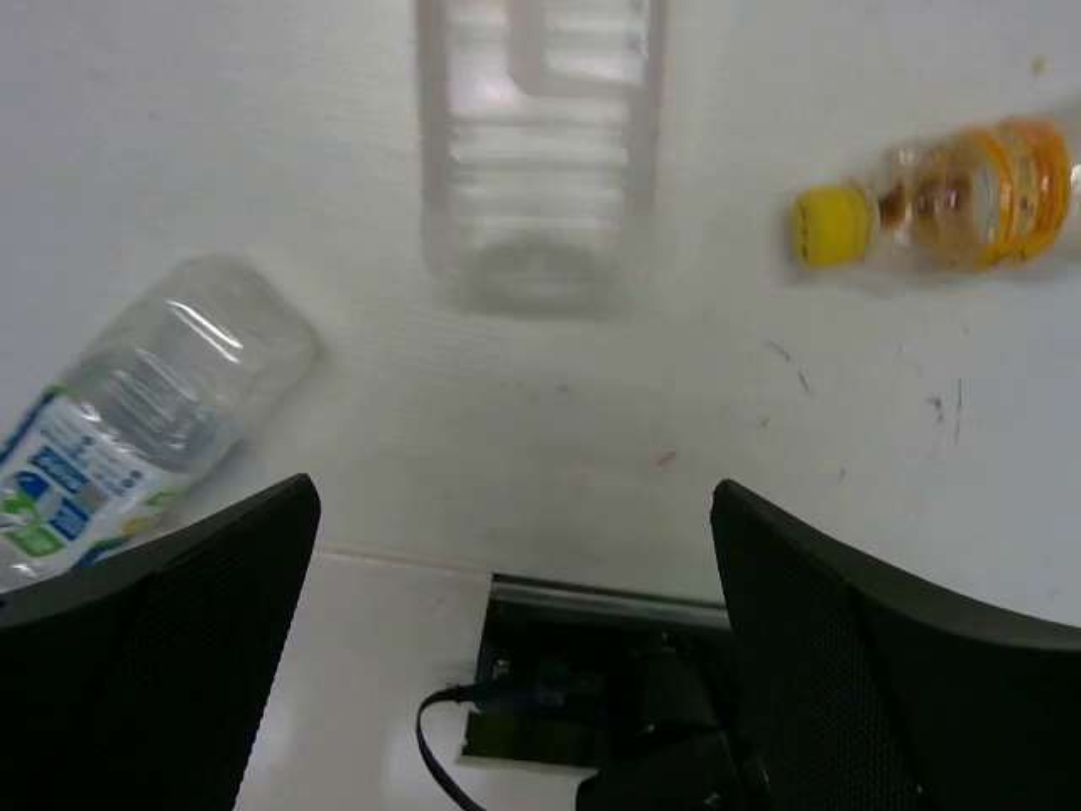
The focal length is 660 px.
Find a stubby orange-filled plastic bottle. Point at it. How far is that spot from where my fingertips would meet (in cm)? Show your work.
Where the fingertips would meet: at (512, 489), depth: about 14.9 cm
Stubby orange-filled plastic bottle: at (977, 198), depth: about 24.7 cm
Forward = object depth - fingertip depth = 24.7 - 14.9 = 9.8 cm
Right of the fingertips: about 17.1 cm
Down from the fingertips: about -9.9 cm
Straight-line distance = sqrt(forward^2 + right^2 + down^2) = sqrt(9.8^2 + 17.1^2 + (-9.9)^2) = 22.1 cm
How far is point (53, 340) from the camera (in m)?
0.307
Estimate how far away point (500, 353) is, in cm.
31.2
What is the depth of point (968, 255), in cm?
25.8
